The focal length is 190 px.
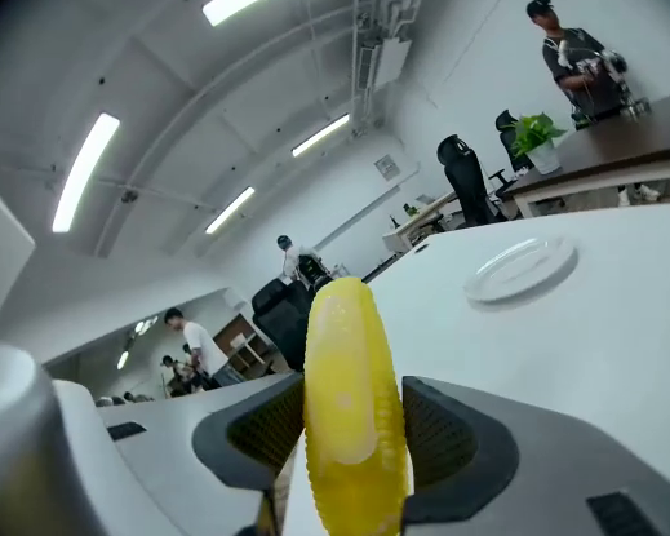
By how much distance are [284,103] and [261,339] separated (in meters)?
5.51

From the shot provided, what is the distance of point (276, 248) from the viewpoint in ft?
16.22

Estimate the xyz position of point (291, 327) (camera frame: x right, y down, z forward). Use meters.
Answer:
(-0.351, 0.464, 1.490)

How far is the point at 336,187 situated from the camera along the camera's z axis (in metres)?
4.64

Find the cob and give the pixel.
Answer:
[349, 424]

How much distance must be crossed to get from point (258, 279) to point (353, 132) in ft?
14.28

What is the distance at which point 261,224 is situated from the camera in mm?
4883

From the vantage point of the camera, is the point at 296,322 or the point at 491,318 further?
the point at 296,322

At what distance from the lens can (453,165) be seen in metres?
1.11

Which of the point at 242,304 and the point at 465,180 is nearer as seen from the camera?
the point at 465,180

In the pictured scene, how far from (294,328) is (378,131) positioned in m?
5.09

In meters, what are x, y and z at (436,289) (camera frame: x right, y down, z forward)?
(0.213, 0.044, 0.374)

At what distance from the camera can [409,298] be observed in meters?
0.43

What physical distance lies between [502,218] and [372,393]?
1723 millimetres

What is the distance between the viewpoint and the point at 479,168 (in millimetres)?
1227

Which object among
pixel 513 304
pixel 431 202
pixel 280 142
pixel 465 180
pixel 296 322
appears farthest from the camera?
pixel 280 142

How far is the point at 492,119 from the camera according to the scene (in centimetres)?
183.6

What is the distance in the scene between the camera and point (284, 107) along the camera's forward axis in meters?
2.83
